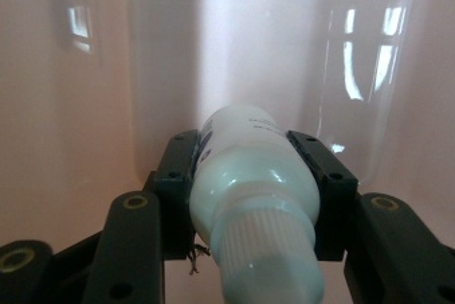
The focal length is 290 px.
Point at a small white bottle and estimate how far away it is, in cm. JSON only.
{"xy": [254, 198], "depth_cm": 6.6}
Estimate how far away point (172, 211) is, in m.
0.080
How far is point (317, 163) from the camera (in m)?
0.086
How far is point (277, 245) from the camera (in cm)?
5.7
